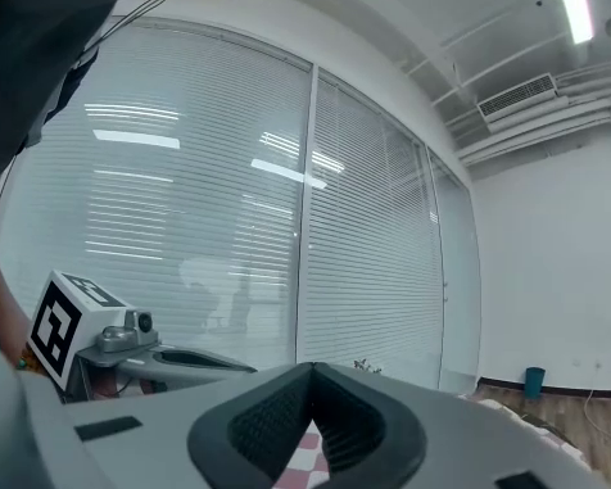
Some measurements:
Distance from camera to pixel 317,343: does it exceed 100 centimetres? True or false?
False.
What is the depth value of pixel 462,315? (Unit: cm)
126.6 centimetres.
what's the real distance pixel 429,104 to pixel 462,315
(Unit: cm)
237.7 centimetres.
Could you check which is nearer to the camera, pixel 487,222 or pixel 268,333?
Pixel 268,333.
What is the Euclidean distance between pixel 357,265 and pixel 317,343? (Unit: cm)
36.7 centimetres.
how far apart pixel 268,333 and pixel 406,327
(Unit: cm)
74.1 centimetres.
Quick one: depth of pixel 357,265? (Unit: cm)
81.1 centimetres.
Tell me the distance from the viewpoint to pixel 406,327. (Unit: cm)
88.7 centimetres.
